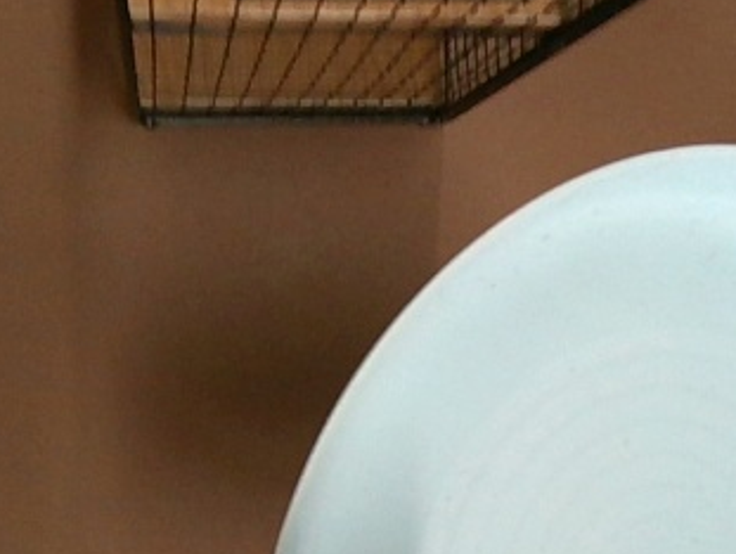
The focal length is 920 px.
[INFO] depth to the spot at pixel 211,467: 45.4 cm
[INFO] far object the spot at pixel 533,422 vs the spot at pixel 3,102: The spot at pixel 3,102
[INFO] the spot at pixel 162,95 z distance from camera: 44.5 cm
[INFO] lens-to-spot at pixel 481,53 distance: 42.6 cm
